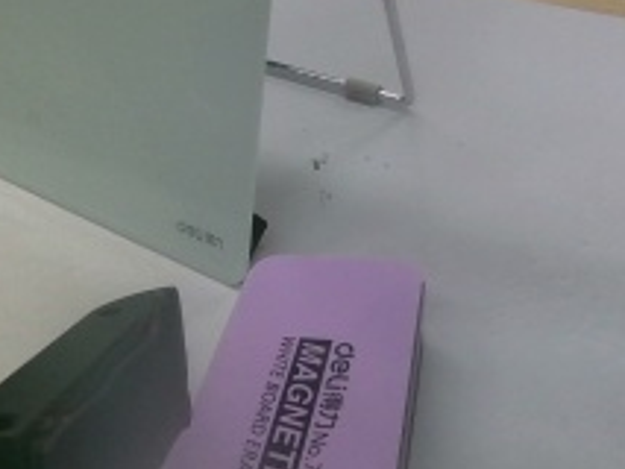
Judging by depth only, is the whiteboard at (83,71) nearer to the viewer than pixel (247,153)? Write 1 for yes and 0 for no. 0
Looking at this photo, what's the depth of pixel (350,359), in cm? The depth is 15.6 cm.
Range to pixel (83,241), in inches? That's 10.0 in.
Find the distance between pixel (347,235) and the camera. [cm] Looks like 23.9 cm.
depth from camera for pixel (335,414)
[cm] It's 14.4 cm away.
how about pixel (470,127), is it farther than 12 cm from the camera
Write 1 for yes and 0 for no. 1
